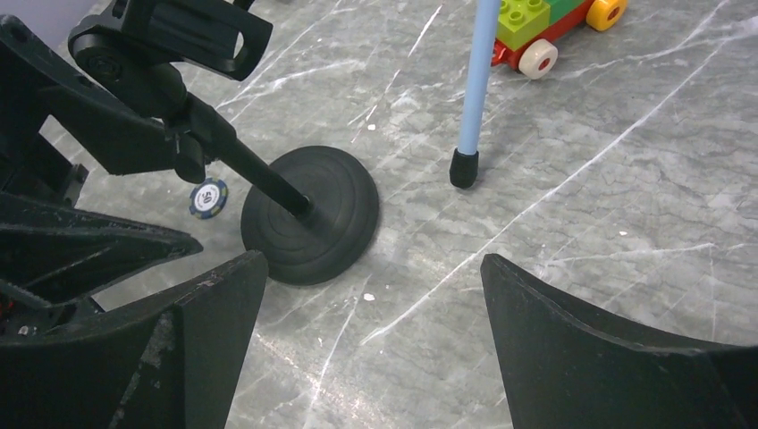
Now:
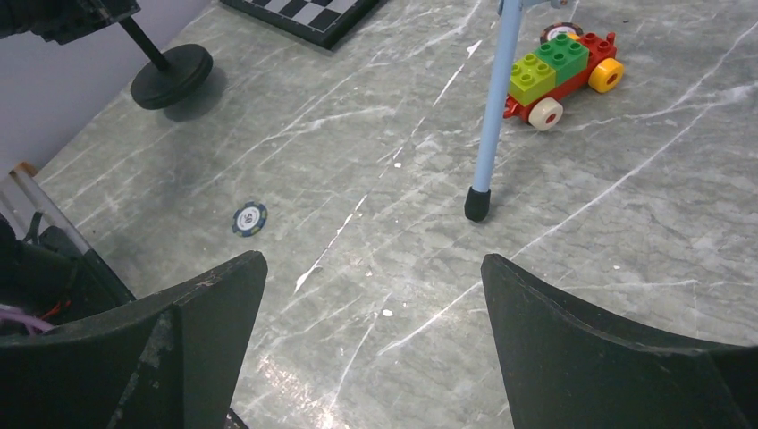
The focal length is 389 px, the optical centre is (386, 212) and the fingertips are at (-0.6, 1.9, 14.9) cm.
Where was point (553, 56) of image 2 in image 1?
out of view
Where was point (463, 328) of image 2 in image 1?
[454, 310]
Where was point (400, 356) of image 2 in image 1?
[385, 344]
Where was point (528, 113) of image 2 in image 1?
[518, 59]
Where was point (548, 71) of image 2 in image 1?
[541, 7]
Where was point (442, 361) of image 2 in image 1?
[432, 348]
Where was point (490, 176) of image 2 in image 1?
[477, 136]
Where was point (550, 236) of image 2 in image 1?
[547, 201]
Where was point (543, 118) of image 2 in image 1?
[535, 64]
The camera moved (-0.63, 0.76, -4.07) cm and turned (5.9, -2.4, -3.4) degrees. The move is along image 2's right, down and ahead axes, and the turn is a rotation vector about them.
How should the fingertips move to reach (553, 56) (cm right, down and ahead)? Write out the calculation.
In image 1: out of view, so can't triangulate
Depth ≈ 31.6 cm
Right of the camera ≈ 13.8 cm
Down from the camera ≈ -12.8 cm
From the fingertips = (right, down, depth) - fingertips = (13.8, -12.8, 31.6) - (-0.6, 1.9, 14.9) = (14.4, -14.7, 16.7) cm
Between the fingers? no
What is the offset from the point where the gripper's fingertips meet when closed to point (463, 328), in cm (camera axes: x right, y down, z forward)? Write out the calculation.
In image 1: (454, 310)
Lens distortion: small
Corrected for the turn = (454, 310) rotated by (-5.9, 2.4, 3.4) degrees = (466, 359)
Parallax in y = 359 - 328 = 31 px
Pixels from centre = 359 - 212 = 147 px
Depth = (focal length * move down - pixels from centre * move ahead) / parallax = (389 * 0.76 - 147 * (-4.07)) / 31 = (295.64 - (-598.29)) / 31 = 893.93 / 31 = 28.8 cm
Right of the camera = (x - centre x) * depth / focal length = (463 - 386) * 28.8 / 389 = 5.7 cm
Down from the camera = (y - centre y) * depth / focal length = (328 - 212) * 28.8 / 389 = 8.6 cm
From the fingertips = (right, down, depth) - fingertips = (5.7, 8.6, 28.8) - (-0.6, 1.9, 14.9) = (6.3, 6.7, 13.9) cm
Between the fingers? no
